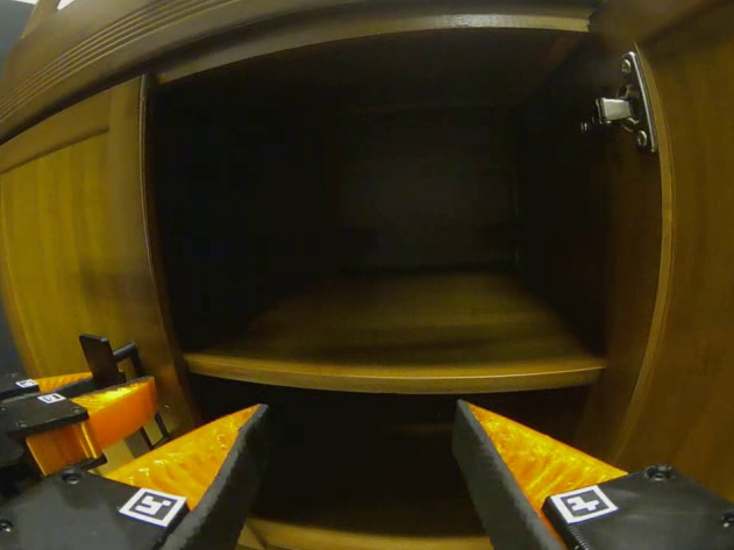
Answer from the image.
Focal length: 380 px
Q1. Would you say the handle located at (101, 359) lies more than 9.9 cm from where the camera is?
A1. yes

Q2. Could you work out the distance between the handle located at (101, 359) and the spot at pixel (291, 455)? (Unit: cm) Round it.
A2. approximately 39 cm

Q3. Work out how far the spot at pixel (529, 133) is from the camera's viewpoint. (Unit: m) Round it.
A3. approximately 0.34 m

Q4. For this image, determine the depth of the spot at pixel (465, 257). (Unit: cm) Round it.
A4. approximately 50 cm

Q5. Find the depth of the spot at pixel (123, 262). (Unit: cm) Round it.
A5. approximately 21 cm

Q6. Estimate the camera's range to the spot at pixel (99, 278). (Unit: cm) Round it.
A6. approximately 22 cm

